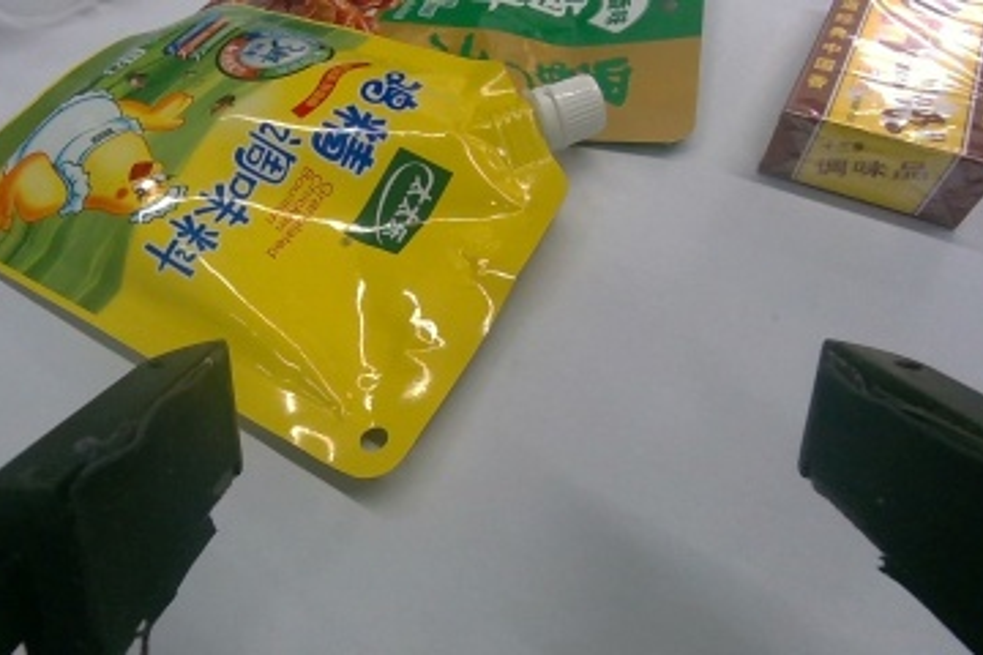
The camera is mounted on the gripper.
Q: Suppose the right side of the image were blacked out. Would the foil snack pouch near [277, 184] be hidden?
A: No.
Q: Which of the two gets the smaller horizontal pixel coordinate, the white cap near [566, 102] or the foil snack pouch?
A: The foil snack pouch.
